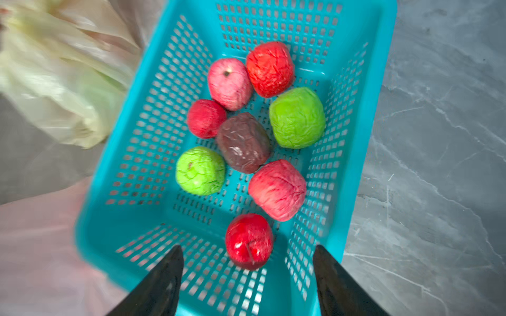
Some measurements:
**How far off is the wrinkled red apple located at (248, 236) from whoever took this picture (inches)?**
approximately 8.1 in

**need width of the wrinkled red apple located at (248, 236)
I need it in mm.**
approximately 58 mm

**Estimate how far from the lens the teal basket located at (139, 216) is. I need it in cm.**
approximately 25.0 cm

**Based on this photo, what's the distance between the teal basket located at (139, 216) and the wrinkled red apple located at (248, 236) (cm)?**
approximately 16.0 cm

